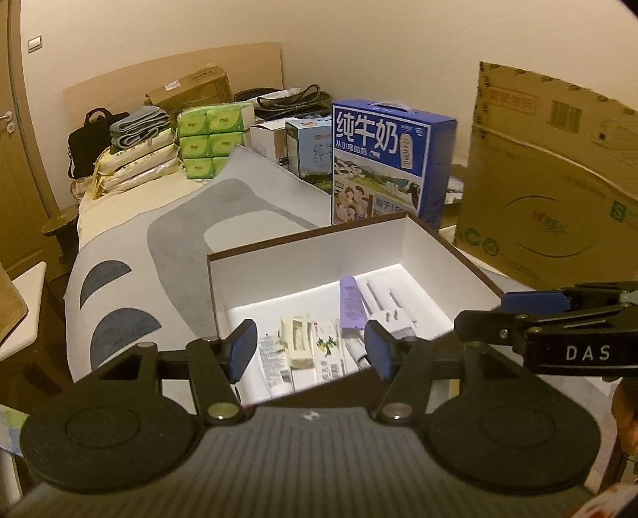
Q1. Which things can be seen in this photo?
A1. gripper, open white box, small packages, cardboard boxes, blue carton, green packs, bed, black bag, door

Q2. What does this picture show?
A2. A black two-fingered gripper is in front of an open white-lined box holding small packages, with a bed piled with boxes, packs and a bag behind it.

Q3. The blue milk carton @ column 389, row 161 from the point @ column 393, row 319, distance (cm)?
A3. 26.0

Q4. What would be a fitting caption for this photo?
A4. A black gripper reaches toward an open box of small packages beside a cluttered bed.

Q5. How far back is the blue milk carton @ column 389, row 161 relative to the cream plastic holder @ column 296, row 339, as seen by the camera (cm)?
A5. 8.0

